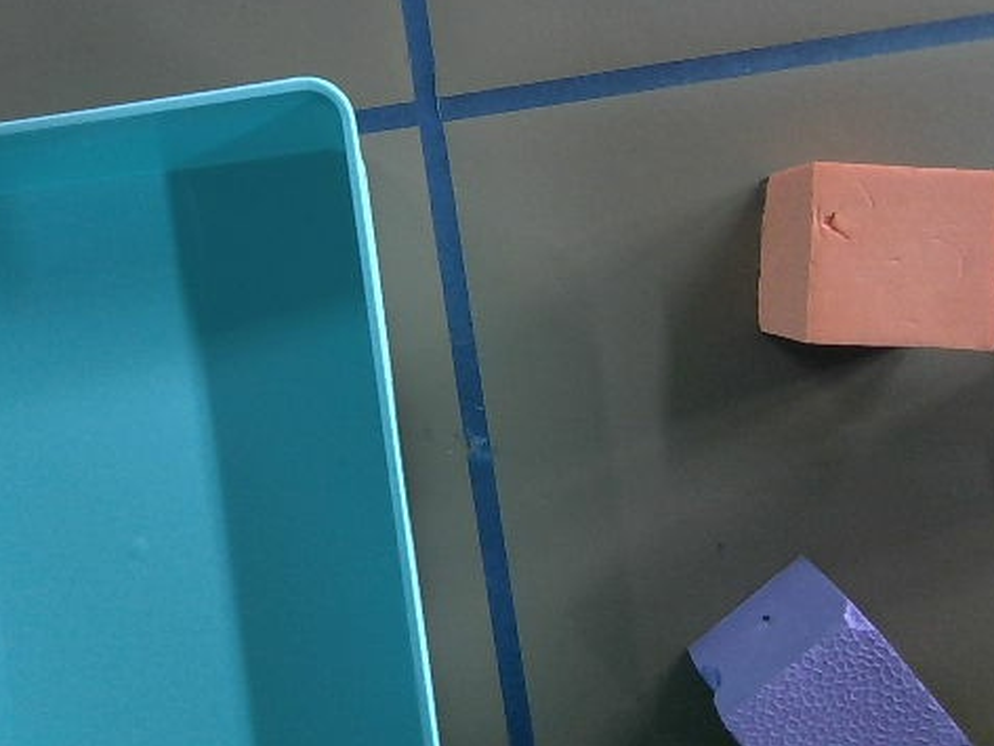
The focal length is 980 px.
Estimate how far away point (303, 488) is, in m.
0.392
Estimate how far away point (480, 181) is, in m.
0.390
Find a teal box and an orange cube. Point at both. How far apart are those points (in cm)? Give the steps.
Teal box: at (64, 436), depth ≈ 39.7 cm
Orange cube: at (881, 255), depth ≈ 32.5 cm
Gap in the image plane ≈ 30.7 cm
Depth gap = 39.7 - 32.5 = 7.2 cm
Straight-line distance = sqrt(gap in the image plane^2 + depth gap^2) = sqrt(30.7^2 + 7.2^2) = 31.5 cm
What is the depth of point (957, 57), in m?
0.380
